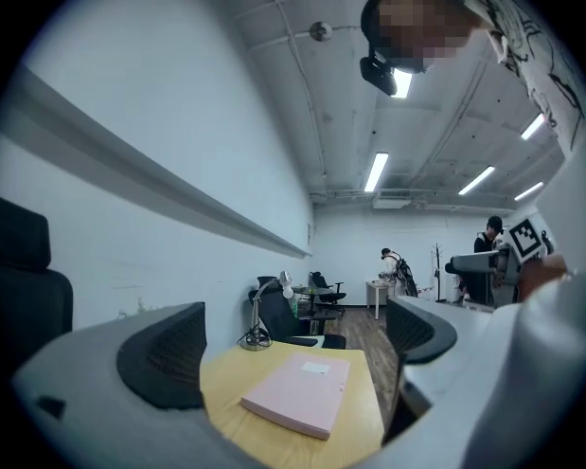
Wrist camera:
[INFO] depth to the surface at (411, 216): 354 cm
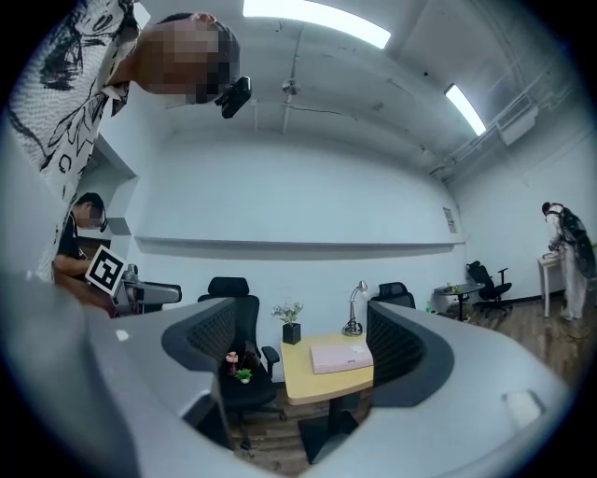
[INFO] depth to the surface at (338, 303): 134 cm
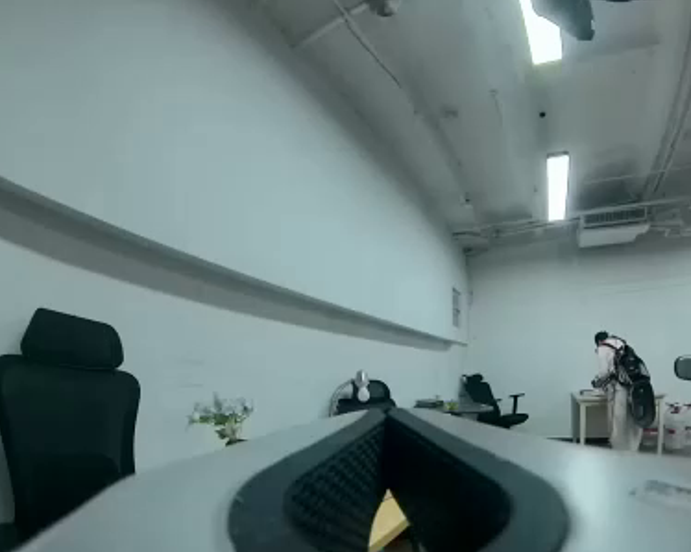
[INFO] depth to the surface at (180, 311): 112 cm
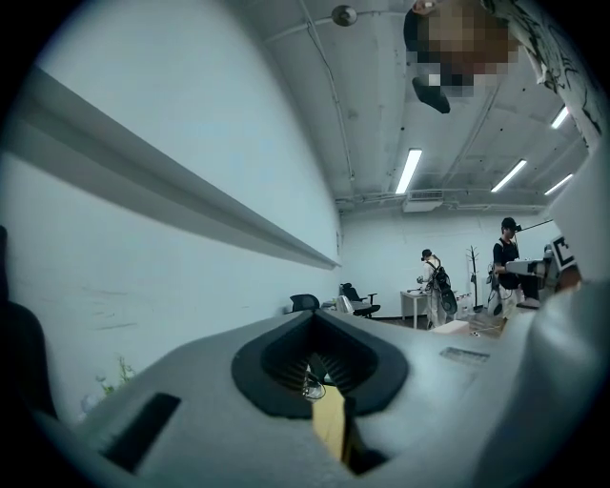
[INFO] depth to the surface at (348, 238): 395 cm
